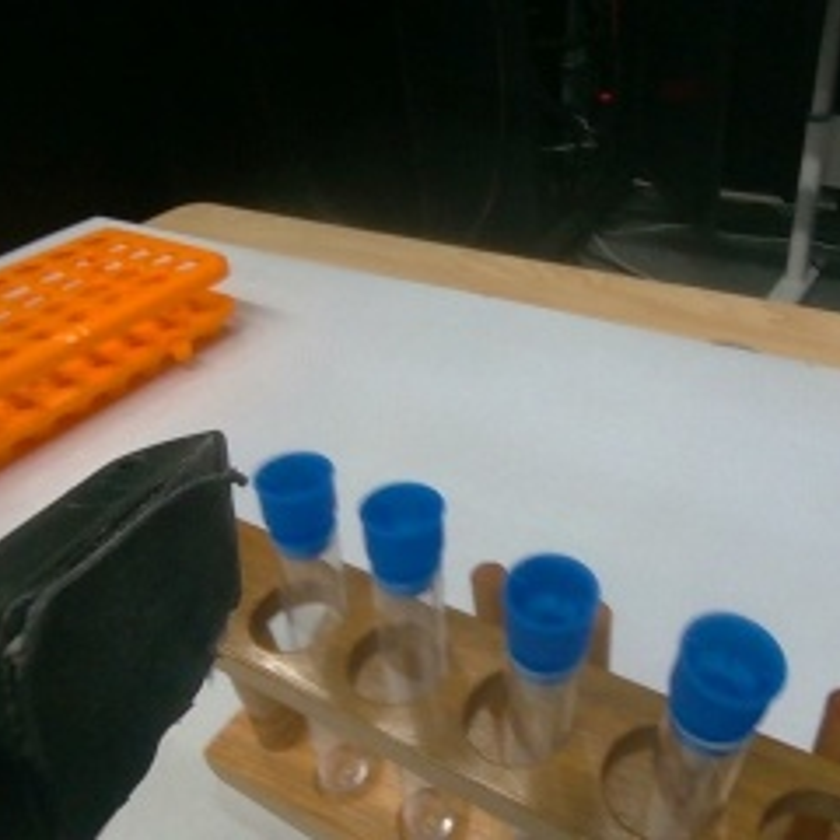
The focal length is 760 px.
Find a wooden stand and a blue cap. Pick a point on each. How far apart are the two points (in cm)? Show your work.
Wooden stand: at (572, 796), depth ~ 13.9 cm
Blue cap: at (551, 589), depth ~ 13.2 cm
Gap in the image plane ~ 4.0 cm
Depth gap = 13.9 - 13.2 = 0.7 cm
Total distance = sqrt(gap in the image plane**2 + depth gap**2) = sqrt(4.0**2 + 0.7**2) = 4.1 cm
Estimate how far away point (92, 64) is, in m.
1.312
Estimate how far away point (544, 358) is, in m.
0.422
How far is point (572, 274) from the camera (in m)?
0.547
